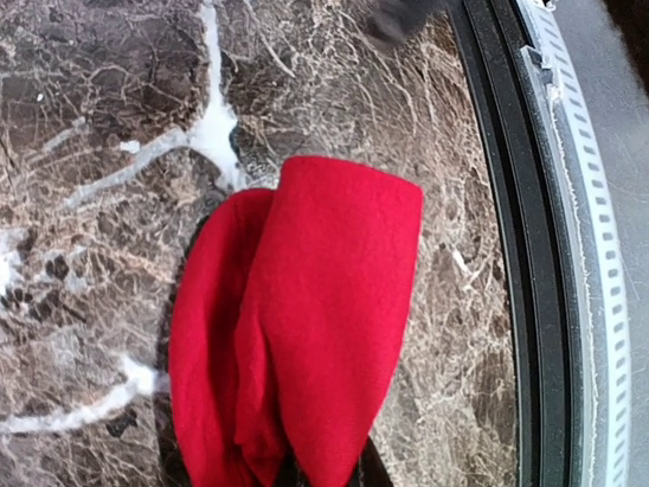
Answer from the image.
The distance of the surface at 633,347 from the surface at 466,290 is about 17 centimetres.
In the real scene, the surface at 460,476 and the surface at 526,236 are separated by 10 centimetres, point to point.
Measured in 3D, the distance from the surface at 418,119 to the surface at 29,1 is 14 centimetres.
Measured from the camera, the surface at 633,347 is 20 centimetres away.
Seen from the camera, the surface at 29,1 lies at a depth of 8 centimetres.
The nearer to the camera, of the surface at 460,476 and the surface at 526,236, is the surface at 460,476.
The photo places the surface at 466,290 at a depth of 14 centimetres.
